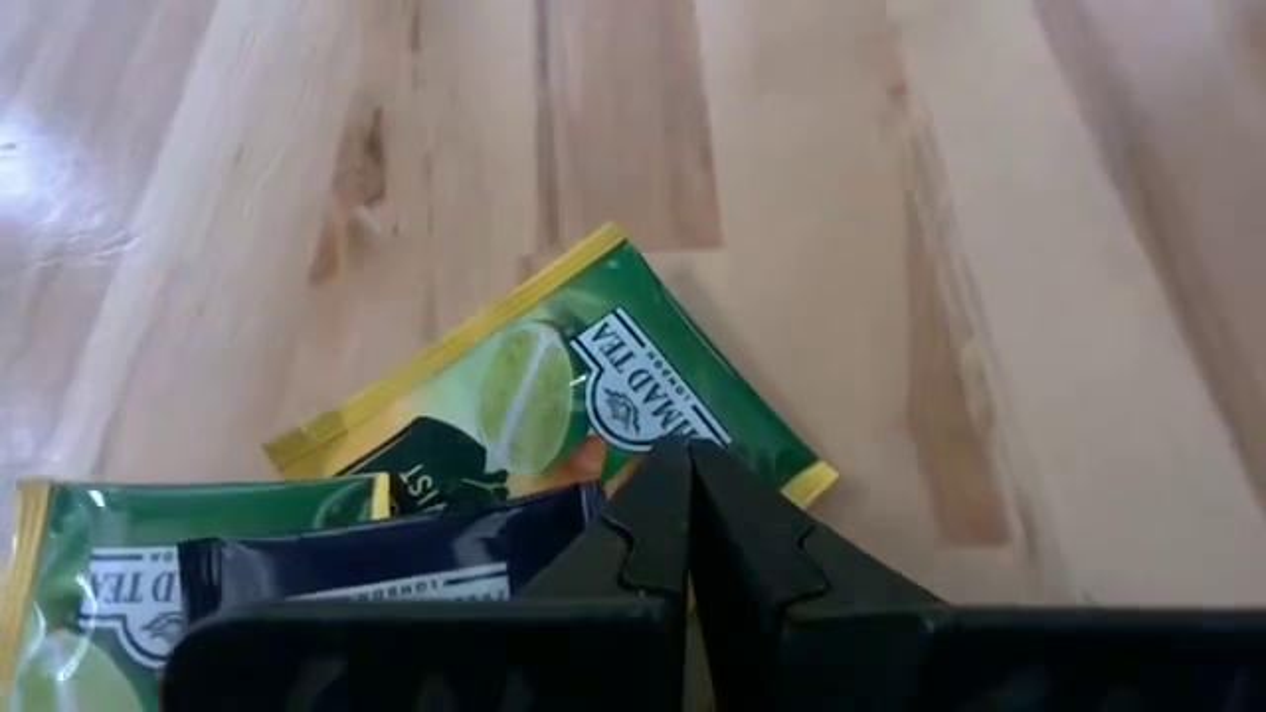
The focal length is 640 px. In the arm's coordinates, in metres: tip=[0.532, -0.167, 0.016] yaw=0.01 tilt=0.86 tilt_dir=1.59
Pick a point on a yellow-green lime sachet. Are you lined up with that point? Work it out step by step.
Yellow-green lime sachet: pixel (564, 366)
Going straight down, the gripper lands at: (697, 474)
Offset right in the picture ≈ -0.022 m
Offset up in the picture ≈ 0.013 m
Picture right, in the arm's axes = (cos(yaw), sin(yaw)) = (cos(0.01), sin(0.01)) = (1.000, 0.010)
Picture up, in the arm's axes = (-sin(yaw), cos(yaw)) = (-0.010, 1.000)
Move = offset right × picture right + offset up × picture up = -0.022 × (1.000, 0.010) + 0.013 × (-0.010, 1.000) = (-0.022, 0.013) m
New position = tip + move = (0.532, -0.167) + (-0.022, 0.013) = (0.510, -0.154) m
Length of the move = √((-0.022)² + 0.013²) = 0.026 m
Lined up (within 0.02 m)? 0.026 ≥ 0.02, so no
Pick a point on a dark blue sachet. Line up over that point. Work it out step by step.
Dark blue sachet: pixel (378, 564)
Going straight down, the gripper lands at: (697, 474)
Offset right in the picture ≈ -0.046 m
Offset up in the picture ≈ -0.019 m
Picture right, in the arm's axes = (cos(yaw), sin(yaw)) = (cos(0.01), sin(0.01)) = (1.000, 0.010)
Picture up, in the arm's axes = (-sin(yaw), cos(yaw)) = (-0.010, 1.000)
Move = offset right × picture right + offset up × picture up = -0.046 × (1.000, 0.010) + (-0.019) × (-0.010, 1.000) = (-0.046, -0.019) m
New position = tip + move = (0.532, -0.167) + (-0.046, -0.019) = (0.486, -0.186) m
Length of the move = √((-0.046)² + (-0.019)²) = 0.050 m
Lined up to begin with (within 0.02 m)? 0.050 ≥ 0.02, so no
